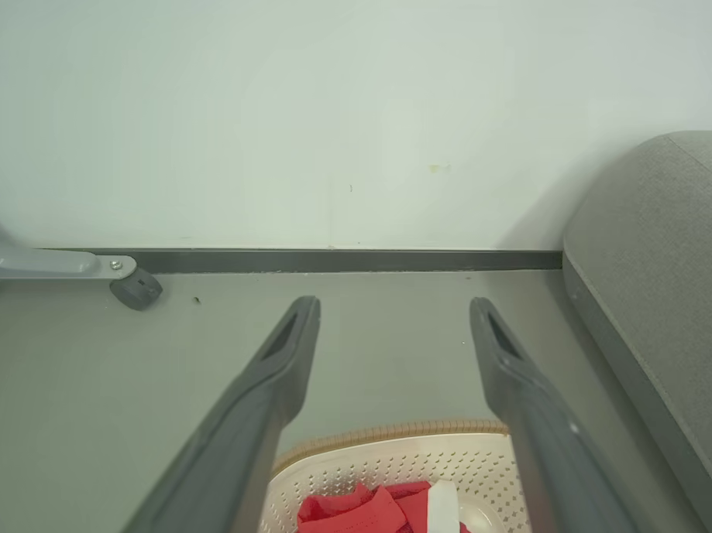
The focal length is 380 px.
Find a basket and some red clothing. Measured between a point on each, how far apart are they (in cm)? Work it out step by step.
Basket: pixel (456, 451), depth ≈ 37.3 cm
Red clothing: pixel (367, 523), depth ≈ 34.1 cm
Difference in the image plane ≈ 10.0 cm
Depth difference = 37.3 - 34.1 = 3.2 cm
Total distance = √(difference in the image plane² + depth difference²) = √(10.0² + 3.2²) = 10.5 cm
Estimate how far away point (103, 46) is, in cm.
36.3
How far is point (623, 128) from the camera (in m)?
0.54
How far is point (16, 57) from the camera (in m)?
0.35
